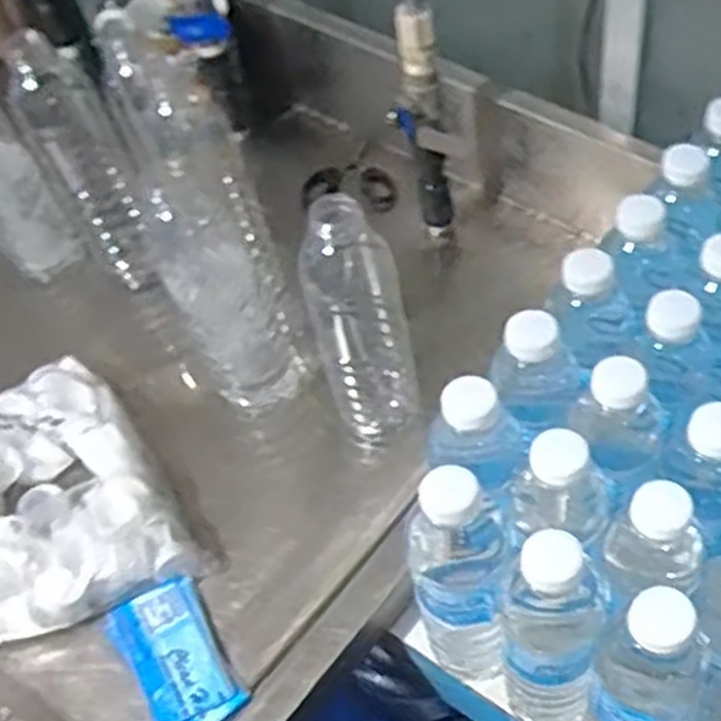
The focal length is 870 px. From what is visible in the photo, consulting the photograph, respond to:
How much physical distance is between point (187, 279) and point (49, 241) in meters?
0.264

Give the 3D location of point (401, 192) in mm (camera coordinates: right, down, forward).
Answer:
(45, -146, 836)

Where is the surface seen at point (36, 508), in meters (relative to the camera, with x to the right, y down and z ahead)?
(-0.221, 0.111, 0.664)

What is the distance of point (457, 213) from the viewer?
0.810 metres

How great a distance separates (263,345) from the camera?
68.2cm

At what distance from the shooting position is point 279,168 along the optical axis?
0.909m

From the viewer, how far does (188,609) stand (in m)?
0.616

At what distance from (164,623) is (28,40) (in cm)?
40.8

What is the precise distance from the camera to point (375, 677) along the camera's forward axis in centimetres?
110.0

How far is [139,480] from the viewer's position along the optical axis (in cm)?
66.3

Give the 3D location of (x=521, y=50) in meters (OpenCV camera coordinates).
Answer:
(0.151, -0.271, 0.824)

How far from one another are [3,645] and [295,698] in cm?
20.9

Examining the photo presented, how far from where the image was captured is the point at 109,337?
0.822m

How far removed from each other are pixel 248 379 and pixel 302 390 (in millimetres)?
42

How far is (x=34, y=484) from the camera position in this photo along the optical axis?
0.695 metres

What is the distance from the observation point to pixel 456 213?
0.810 meters
